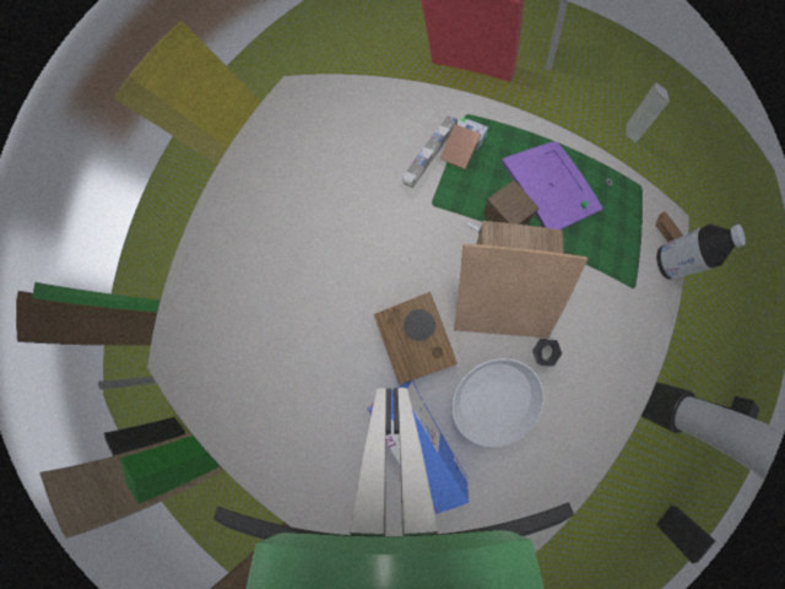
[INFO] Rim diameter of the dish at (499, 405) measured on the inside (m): 0.132 m
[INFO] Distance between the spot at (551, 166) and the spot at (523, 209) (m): 0.143 m
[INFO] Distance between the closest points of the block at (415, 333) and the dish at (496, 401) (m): 0.021 m
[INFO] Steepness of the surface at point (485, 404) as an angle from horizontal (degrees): 0 degrees
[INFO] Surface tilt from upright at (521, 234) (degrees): 90 degrees
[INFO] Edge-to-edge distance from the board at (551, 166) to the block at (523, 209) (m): 0.017 m
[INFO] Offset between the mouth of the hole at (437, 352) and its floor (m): 0.011 m
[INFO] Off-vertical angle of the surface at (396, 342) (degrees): 90 degrees
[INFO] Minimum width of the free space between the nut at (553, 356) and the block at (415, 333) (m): 0.117 m
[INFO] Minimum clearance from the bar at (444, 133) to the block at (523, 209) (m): 0.125 m
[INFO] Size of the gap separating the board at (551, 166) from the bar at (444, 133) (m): 0.108 m
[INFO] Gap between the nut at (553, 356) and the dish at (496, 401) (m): 0.016 m
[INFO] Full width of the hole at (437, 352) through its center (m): 0.016 m
